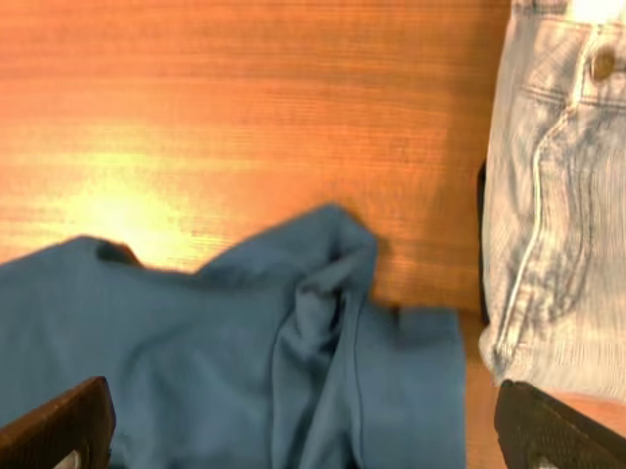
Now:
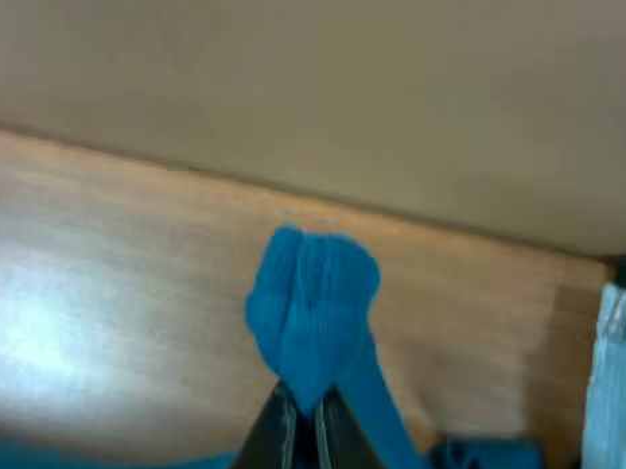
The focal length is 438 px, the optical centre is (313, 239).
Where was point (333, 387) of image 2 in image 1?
on the gripper
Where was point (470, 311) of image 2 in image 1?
[399, 35]
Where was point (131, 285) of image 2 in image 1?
[109, 87]
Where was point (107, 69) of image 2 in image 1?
out of view
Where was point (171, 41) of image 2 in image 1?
out of view
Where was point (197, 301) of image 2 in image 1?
[161, 86]
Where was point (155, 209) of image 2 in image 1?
[115, 21]
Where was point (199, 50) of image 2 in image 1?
out of view
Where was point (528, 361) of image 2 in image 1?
[457, 66]
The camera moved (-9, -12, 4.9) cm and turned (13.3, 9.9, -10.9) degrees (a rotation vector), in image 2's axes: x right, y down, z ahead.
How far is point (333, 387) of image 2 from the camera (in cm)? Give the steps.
In image 1: it moves with the camera, so can't triangulate
Depth by eye ≈ 8.7 cm
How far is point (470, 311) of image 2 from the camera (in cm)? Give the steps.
In image 1: (399, 35)
Lens distortion: small
With the camera's turn undone = (399, 35) rotated by (-13.3, -9.9, 10.9) degrees = (343, 162)
Parallax in y = 162 - 311 = -149 px
Pixels from centre = 162 - 239 = -77 px
Depth = (focal length · move down - pixels from centre · move ahead) / parallax = (438 · (-12) - (-77) · 4.9) / (-149) = (-5256 - (-377.3)) / (-149) = -4878.7 / (-149) = 32.7 cm
